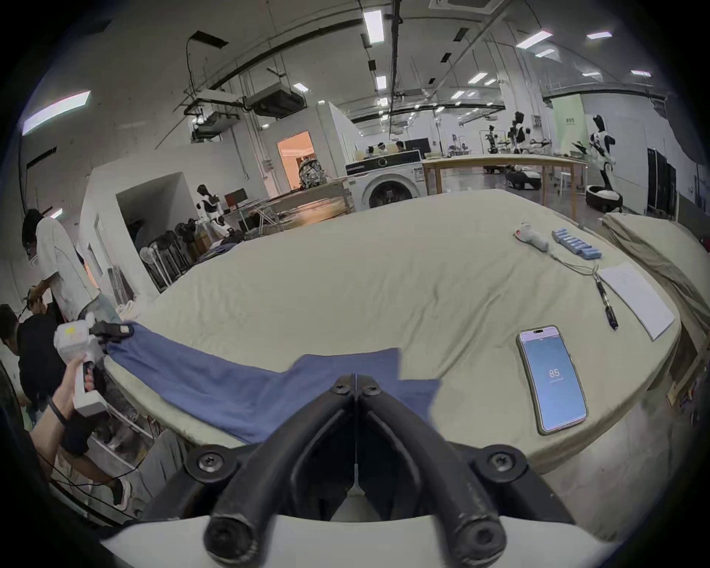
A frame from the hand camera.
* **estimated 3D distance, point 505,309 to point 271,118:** 7618 millimeters
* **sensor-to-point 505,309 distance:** 289 millimeters
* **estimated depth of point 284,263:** 734 millimeters
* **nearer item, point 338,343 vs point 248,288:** Point 338,343
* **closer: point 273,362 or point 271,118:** Point 273,362
